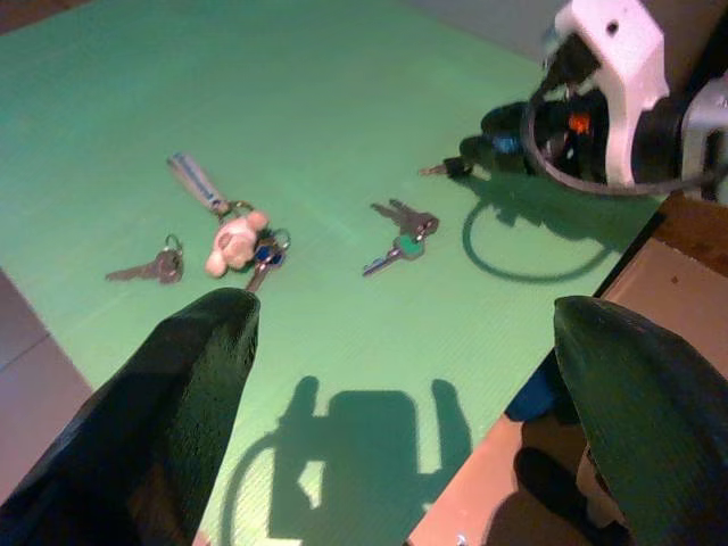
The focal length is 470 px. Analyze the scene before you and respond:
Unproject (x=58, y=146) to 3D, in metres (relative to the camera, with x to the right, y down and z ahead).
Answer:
(-0.266, -0.113, 0.390)

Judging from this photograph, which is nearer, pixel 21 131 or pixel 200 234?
pixel 200 234

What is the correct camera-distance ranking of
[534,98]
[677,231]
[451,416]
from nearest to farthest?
[534,98] → [451,416] → [677,231]

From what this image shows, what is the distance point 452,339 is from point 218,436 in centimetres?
23.3

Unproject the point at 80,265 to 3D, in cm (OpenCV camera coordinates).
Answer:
(-20.5, -0.8, 32.3)

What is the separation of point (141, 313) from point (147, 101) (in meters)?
0.228

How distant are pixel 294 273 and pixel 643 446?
0.887ft

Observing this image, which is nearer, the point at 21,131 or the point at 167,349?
the point at 167,349

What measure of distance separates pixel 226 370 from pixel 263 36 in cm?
49.0

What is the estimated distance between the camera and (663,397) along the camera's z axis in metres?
0.067

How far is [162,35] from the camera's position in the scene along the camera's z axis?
0.484m

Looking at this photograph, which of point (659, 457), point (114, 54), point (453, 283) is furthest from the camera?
point (114, 54)

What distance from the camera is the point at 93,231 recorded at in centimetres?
34.0

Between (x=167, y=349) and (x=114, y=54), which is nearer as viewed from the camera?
(x=167, y=349)

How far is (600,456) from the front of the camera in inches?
3.36

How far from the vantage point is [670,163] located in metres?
0.239

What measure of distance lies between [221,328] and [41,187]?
37.8 centimetres

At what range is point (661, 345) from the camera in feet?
0.240

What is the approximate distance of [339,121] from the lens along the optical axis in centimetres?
40.9

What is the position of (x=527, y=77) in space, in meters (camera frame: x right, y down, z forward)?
(0.152, -0.193, 0.441)

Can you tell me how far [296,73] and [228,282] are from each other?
0.797 ft

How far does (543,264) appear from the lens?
13.07 inches

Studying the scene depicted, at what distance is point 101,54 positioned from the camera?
1.526 ft
